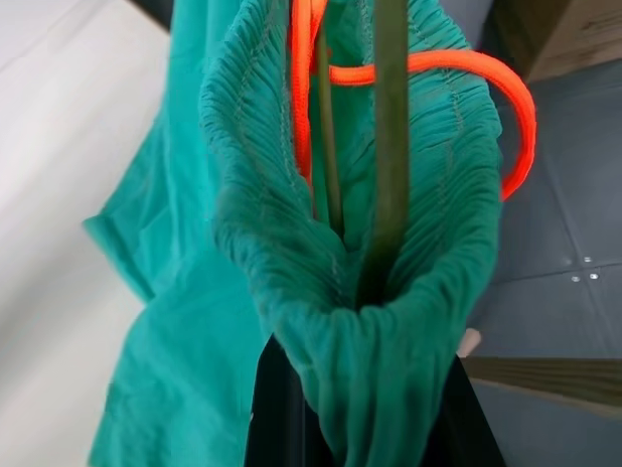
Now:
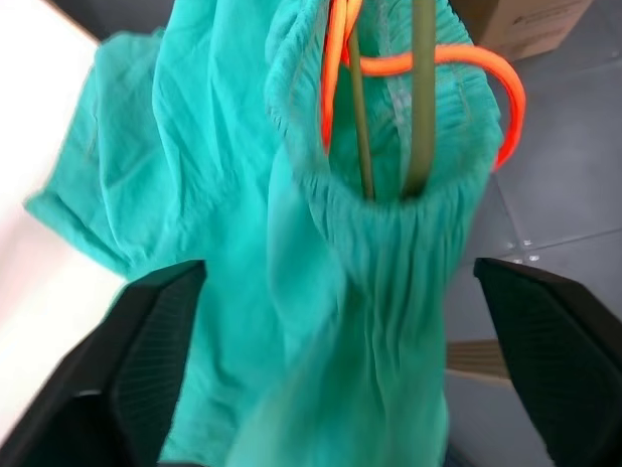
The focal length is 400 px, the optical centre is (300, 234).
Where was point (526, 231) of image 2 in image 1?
[586, 248]
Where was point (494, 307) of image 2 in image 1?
on the gripper
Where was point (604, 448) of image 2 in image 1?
on the gripper
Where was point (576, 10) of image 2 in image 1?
out of view
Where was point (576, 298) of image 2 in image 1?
on the gripper
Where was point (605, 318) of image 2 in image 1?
on the gripper
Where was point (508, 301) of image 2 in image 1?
on the gripper
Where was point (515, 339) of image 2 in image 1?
on the gripper
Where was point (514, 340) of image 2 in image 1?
on the gripper
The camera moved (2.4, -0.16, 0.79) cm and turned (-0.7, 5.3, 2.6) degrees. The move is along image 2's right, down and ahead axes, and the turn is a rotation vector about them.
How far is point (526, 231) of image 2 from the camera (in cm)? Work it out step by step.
Match in image 1: (586, 248)
Lens distortion: small
With the camera's turn undone = (586, 248) rotated by (0.7, -5.3, -2.6) degrees = (534, 231)
Disparity in x = 534 - 526 = 8 px, too small to triangulate
Depth ≈ 92.6 cm
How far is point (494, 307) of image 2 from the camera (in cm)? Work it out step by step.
Match in image 1: it moves with the camera, so can't triangulate
Depth ≈ 9.2 cm
